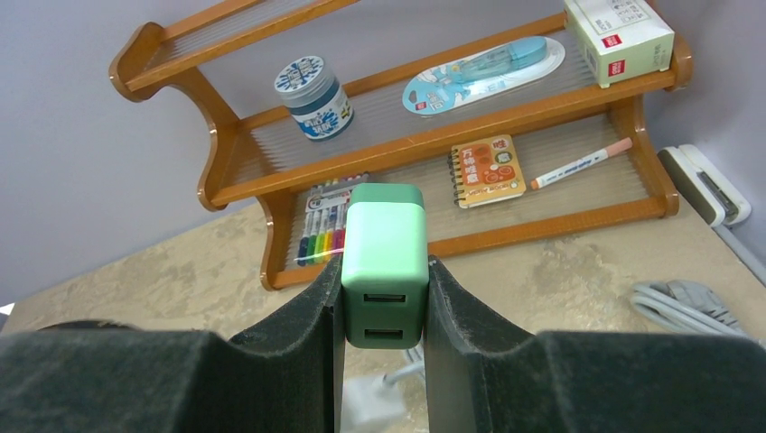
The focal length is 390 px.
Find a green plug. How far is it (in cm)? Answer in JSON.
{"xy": [384, 271], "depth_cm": 11.4}
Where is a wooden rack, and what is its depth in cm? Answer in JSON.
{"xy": [254, 169], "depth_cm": 46.2}
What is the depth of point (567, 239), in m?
0.440
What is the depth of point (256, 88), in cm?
49.6
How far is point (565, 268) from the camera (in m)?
0.422
